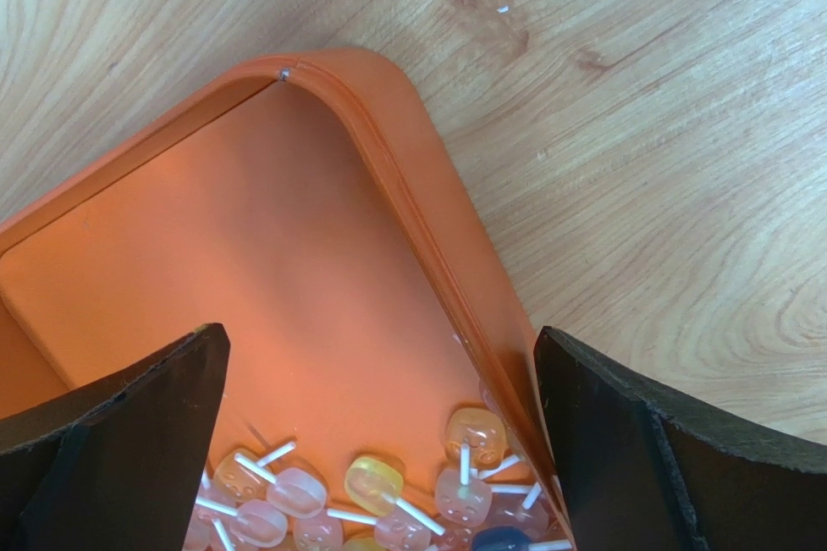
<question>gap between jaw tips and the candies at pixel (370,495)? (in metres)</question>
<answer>0.094 m</answer>
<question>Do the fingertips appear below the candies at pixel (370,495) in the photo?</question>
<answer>no</answer>
